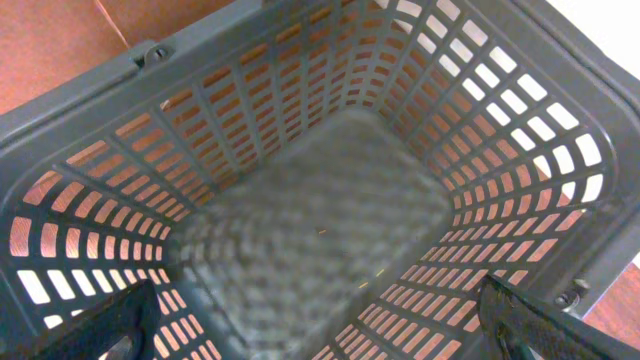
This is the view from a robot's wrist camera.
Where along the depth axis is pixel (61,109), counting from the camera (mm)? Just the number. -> 199
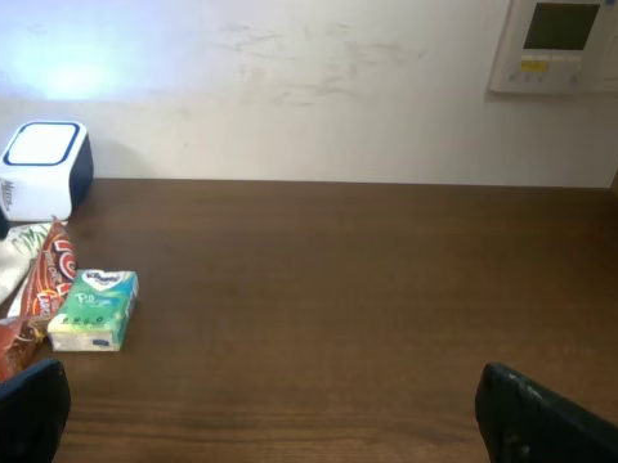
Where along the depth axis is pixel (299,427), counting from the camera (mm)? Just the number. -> 274
